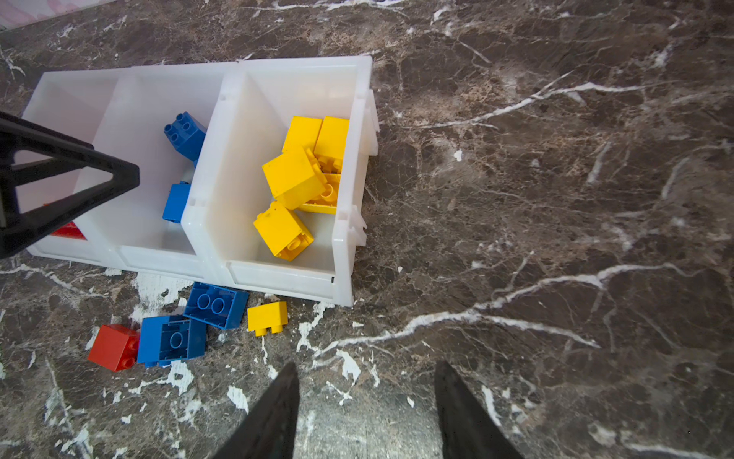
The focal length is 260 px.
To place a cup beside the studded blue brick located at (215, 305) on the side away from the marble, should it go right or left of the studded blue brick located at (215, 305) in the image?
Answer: left
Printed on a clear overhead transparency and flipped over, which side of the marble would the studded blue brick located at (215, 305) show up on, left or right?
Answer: right
